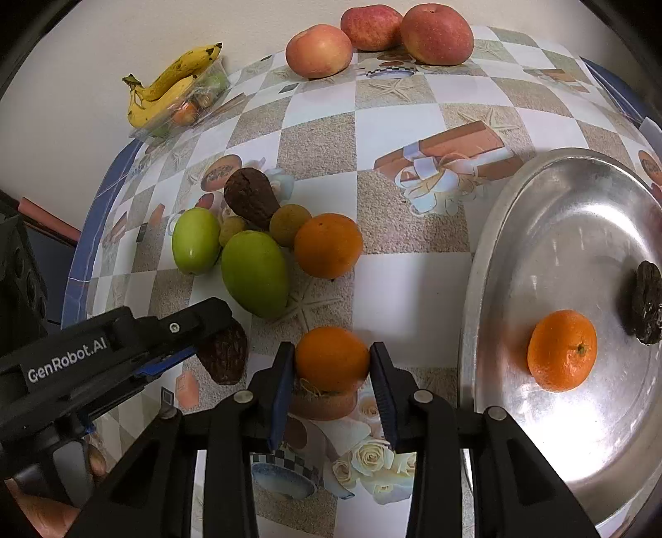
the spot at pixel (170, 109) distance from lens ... 242 mm
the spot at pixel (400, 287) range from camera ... 132 mm
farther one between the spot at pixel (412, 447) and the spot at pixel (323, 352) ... the spot at pixel (323, 352)
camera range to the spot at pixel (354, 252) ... 126 mm
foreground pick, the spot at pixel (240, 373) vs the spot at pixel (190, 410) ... the spot at pixel (240, 373)
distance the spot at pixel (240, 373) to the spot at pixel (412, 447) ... 102 mm
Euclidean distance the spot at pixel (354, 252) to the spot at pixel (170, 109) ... 353 mm
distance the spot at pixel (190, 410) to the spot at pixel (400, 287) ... 173 mm
